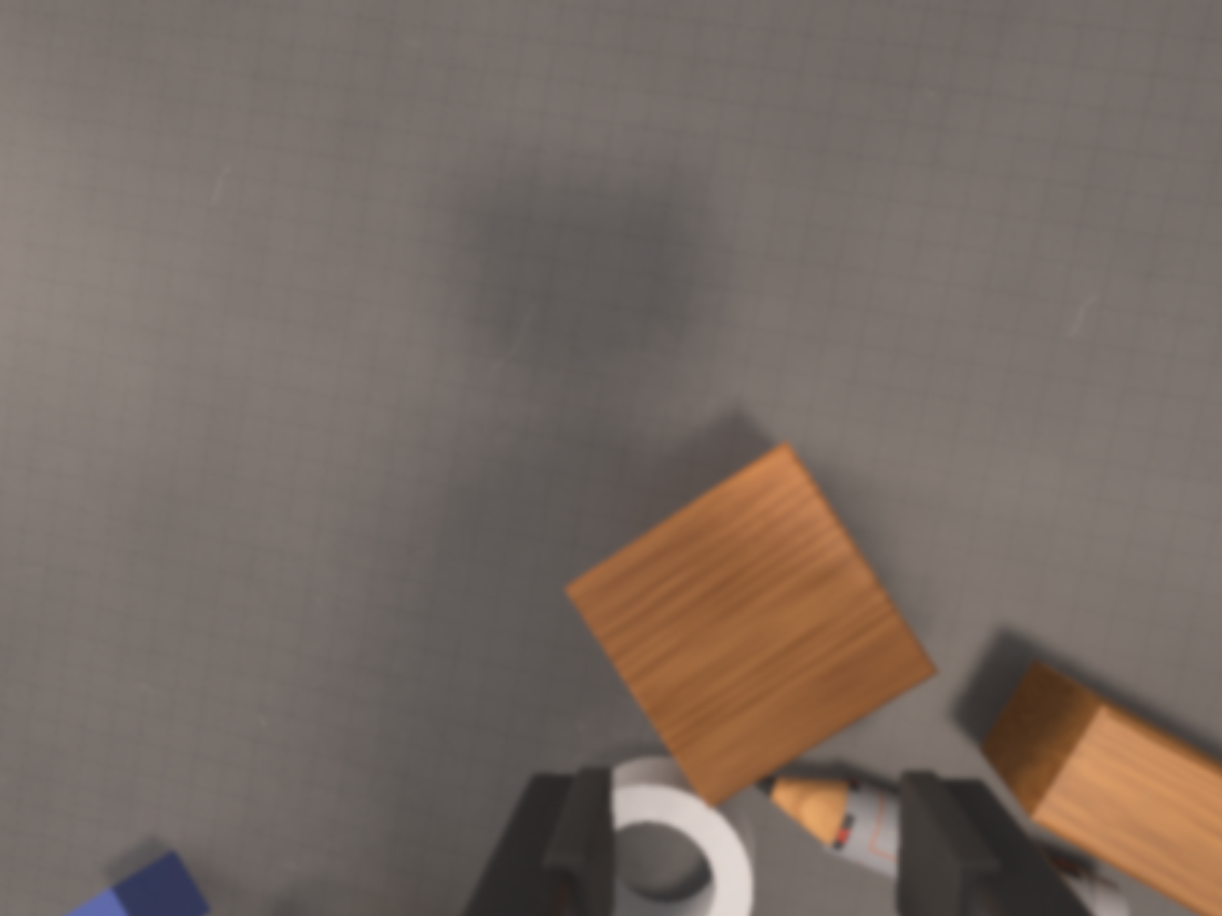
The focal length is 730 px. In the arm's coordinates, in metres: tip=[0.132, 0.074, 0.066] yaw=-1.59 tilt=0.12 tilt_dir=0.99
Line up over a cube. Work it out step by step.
Cube: pixel (750, 627)
Spot straight below the gripper: (762, 722)
Offset right in the image ~ -0.002 m
Offset up in the image ~ 0.036 m
Image right, in the arm's axes = (cos(yaw), sin(yaw)) = (cos(-1.59), sin(-1.59)) = (-0.019, -1.000)
Image up, in the arm's axes = (-sin(yaw), cos(yaw)) = (1.000, -0.019)
Move = offset right * image right + offset up * image up = -0.002 * (-0.019, -1.000) + 0.036 * (1.000, -0.019) = (0.036, 0.001) m
Target = tip + move = (0.132, 0.074) + (0.036, 0.001) = (0.168, 0.075) m
Length of the move = sqrt(0.036**2 + 0.001**2) = 0.036 m
Lined up already (within 0.02 m)? 0.036 >= 0.02, so no
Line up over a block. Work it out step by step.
Block: pixel (1187, 827)
Spot straight below the gripper: (762, 722)
Offset right in the image ~ 0.084 m
Offset up in the image ~ -0.002 m
Image right, in the arm's axes = (cos(yaw), sin(yaw)) = (cos(-1.59), sin(-1.59)) = (-0.019, -1.000)
Image up, in the arm's axes = (-sin(yaw), cos(yaw)) = (1.000, -0.019)
Move = offset right * image right + offset up * image up = 0.084 * (-0.019, -1.000) + (-0.002) * (1.000, -0.019) = (-0.004, -0.084) m
Target = tip + move = (0.132, 0.074) + (-0.004, -0.084) = (0.128, -0.010) m
Length of the move = sqrt((-0.004)**2 + (-0.084)**2) = 0.084 m
Lined up already (within 0.02 m)? 0.084 >= 0.02, so no
